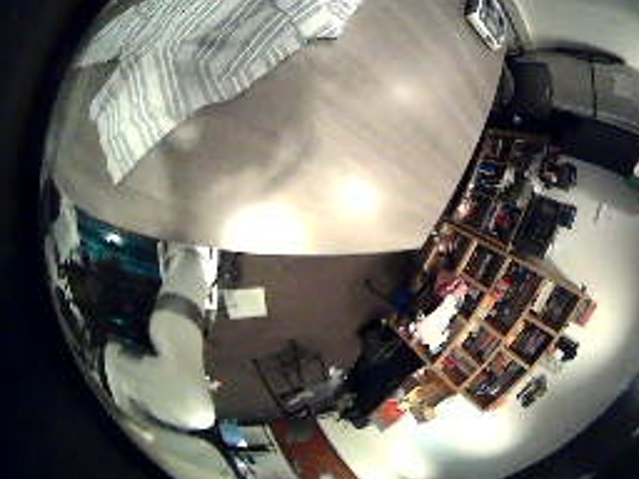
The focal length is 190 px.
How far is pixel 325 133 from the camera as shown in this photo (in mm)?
272

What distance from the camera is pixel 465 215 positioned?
1.561 meters

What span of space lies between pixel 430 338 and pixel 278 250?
1.260 meters

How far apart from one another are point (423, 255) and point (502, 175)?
124.3 cm

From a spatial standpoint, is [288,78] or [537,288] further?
[537,288]

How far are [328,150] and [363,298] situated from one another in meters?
1.687

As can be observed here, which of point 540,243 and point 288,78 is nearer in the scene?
point 288,78

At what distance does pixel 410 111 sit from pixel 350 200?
0.223 metres

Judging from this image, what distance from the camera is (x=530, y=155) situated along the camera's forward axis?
96.4 cm

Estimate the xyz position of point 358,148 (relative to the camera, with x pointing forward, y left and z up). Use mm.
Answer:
(299, -62, 159)

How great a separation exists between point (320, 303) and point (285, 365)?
970 mm

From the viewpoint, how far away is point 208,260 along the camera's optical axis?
0.396 m

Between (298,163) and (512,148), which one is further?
(512,148)

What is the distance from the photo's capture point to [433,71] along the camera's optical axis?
0.796 feet

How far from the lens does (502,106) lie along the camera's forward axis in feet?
2.522

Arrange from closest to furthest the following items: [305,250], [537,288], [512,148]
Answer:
[305,250] → [537,288] → [512,148]

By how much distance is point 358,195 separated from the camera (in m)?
0.348

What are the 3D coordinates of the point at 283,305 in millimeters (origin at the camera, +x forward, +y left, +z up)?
(1476, 290, -507)

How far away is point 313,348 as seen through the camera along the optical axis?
1891 mm

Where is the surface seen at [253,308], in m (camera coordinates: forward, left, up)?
(1.400, 0.501, -0.508)

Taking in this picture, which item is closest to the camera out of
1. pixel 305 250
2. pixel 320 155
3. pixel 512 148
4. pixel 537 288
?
pixel 320 155

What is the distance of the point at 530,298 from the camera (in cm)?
97.5

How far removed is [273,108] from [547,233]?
203.0 centimetres
